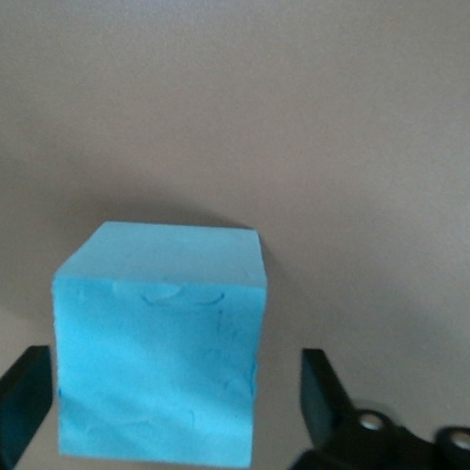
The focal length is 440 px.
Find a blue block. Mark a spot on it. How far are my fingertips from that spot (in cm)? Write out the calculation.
Where the fingertips would meet: pixel (180, 359), depth ≈ 16.4 cm
Blue block: pixel (159, 304), depth ≈ 12.3 cm
Ahead = object depth − fingertip depth = 12.3 − 16.4 = -4.1 cm
Right of the fingertips ≈ -0.3 cm
Down from the fingertips ≈ -3.0 cm
Total distance = √(ahead² + right² + down²) = √((-4.1)² + (-0.3)² + (-3.0)²) = 5.1 cm
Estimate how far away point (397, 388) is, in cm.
19.0
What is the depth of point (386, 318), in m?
0.183
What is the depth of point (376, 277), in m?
0.179
